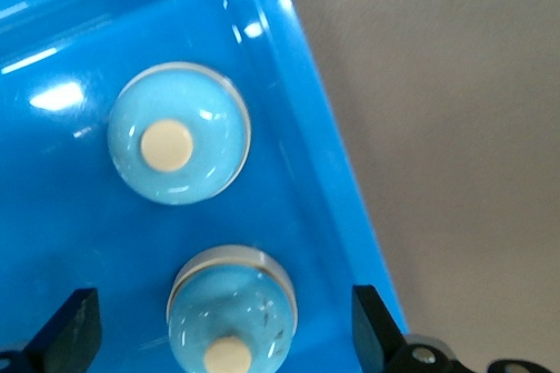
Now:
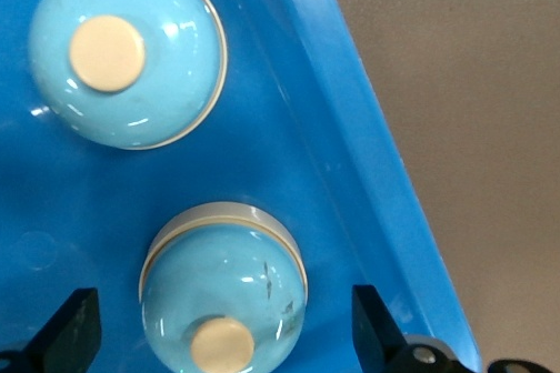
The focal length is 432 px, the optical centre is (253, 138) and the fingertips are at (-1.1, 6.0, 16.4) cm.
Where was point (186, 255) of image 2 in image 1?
[206, 286]
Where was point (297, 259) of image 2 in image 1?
[290, 295]
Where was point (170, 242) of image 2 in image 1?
[195, 274]
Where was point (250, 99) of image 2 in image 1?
[265, 169]
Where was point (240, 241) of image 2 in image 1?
[247, 279]
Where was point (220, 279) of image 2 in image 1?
[230, 307]
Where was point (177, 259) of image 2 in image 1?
[199, 288]
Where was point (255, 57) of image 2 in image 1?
[272, 138]
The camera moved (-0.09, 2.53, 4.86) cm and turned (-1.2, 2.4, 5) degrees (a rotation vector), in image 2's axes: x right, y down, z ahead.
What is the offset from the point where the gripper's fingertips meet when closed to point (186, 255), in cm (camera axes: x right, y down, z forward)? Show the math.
Same point in image 1: (206, 286)
Lens distortion: small
Without the rotation = (206, 286) rotated by (1.2, -2.4, -5) degrees = (201, 281)
Shift in y = 281 - 255 = 26 px
Pixels from centre = 281 - 138 = 143 px
Depth = (focal length * move down - pixels from centre * move ahead) / shift = (432 * 2.53 - 143 * 4.86) / 26 = (1092.96 - 694.98) / 26 = 397.98 / 26 = 15.3 cm
Right of the camera = (x - centre x) * depth / focal length = (186 - 253) * 15.3 / 432 = -2.4 cm
Down from the camera = (y - centre y) * depth / focal length = (255 - 138) * 15.3 / 432 = 4.1 cm
From the fingertips = (right, down, depth) - fingertips = (-2.4, 4.1, 15.3) - (-1.1, 6.0, 16.4) = (-1.3, -1.9, -1.1) cm
Between the fingers? no
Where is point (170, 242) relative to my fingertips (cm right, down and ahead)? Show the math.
Same point in image 1: (195, 274)
Lens distortion: small
Without the rotation = (195, 274) rotated by (1.2, -2.4, -5) degrees = (189, 270)
Shift in y = 270 - 242 = 28 px
Pixels from centre = 270 - 138 = 132 px
Depth = (focal length * move down - pixels from centre * move ahead) / shift = (432 * 2.53 - 132 * 4.86) / 28 = (1092.96 - 641.52) / 28 = 451.44 / 28 = 16.1 cm
Right of the camera = (x - centre x) * depth / focal length = (170 - 253) * 16.1 / 432 = -3.1 cm
Down from the camera = (y - centre y) * depth / focal length = (242 - 138) * 16.1 / 432 = 3.9 cm
From the fingertips = (right, down, depth) - fingertips = (-3.1, 3.9, 16.1) - (-1.1, 6.0, 16.4) = (-2.0, -2.1, -0.3) cm
Between the fingers? no
